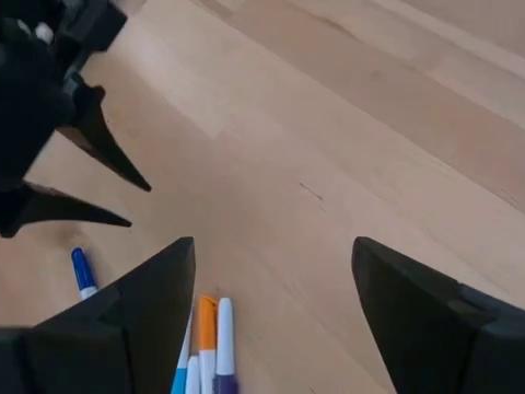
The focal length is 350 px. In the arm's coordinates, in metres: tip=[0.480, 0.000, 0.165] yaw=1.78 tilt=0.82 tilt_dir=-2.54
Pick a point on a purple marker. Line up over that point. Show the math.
Purple marker: pixel (223, 372)
Going straight down, the gripper lands at: (342, 302)
Error right in the image ≈ -0.081 m
Error up in the image ≈ -0.045 m
Image right, in the arm's axes = (cos(yaw), sin(yaw)) = (cos(1.78), sin(1.78)) = (-0.208, 0.978)
Image up, in the arm's axes = (-sin(yaw), cos(yaw)) = (-0.978, -0.208)
Move = error right * image right + error up * image up = -0.081 * (-0.208, 0.978) + (-0.045) * (-0.978, -0.208) = (0.061, -0.070) m
Goal = tip + move = (0.480, 0.000) + (0.061, -0.070) = (0.541, -0.070) m
Distance to move = sqrt(0.061^2 + (-0.070)^2) = 0.093 m
Lined up already (within 0.02 m)? 0.093 >= 0.02, so no
